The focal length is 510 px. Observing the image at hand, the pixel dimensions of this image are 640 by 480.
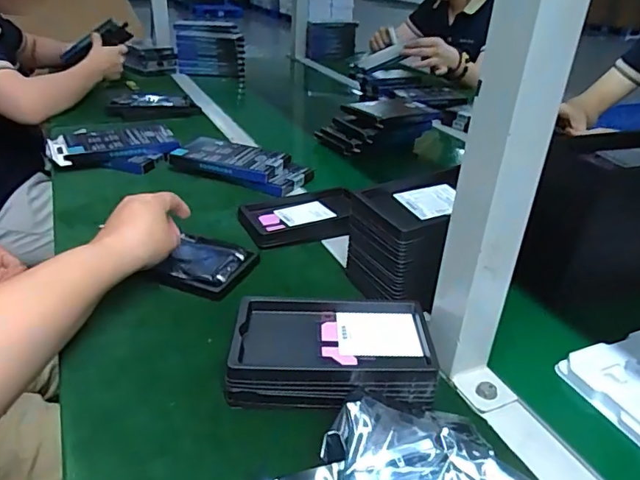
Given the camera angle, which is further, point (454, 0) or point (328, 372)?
point (454, 0)

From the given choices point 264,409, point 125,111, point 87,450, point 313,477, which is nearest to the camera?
point 313,477

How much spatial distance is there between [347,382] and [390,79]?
110.2cm

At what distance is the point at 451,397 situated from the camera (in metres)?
0.423

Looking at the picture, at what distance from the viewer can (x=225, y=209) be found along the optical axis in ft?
2.321

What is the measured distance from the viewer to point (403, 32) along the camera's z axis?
201.2 centimetres

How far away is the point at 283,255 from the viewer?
1.992 feet

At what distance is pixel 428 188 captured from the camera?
55.5 cm

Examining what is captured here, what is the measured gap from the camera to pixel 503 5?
324 millimetres

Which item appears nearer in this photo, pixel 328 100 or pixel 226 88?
pixel 226 88

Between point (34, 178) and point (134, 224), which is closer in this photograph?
point (134, 224)

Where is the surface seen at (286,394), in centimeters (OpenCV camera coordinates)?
(-2.5, 11.8, 38.8)

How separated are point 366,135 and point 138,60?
87.5 centimetres

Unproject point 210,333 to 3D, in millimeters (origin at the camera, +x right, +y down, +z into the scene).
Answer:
(-101, 86, 466)

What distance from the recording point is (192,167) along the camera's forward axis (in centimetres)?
78.2

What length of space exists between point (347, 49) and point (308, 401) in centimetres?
172.5

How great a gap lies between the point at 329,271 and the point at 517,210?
251 millimetres

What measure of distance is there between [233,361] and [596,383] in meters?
0.313

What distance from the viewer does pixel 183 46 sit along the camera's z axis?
1.448 meters

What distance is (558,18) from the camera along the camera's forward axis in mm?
306

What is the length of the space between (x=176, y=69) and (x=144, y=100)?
0.421 meters

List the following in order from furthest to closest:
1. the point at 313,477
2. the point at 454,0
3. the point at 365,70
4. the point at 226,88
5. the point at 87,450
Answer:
1. the point at 454,0
2. the point at 226,88
3. the point at 365,70
4. the point at 87,450
5. the point at 313,477

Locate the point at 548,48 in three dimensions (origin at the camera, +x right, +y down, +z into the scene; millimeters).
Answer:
(141, -118, 314)
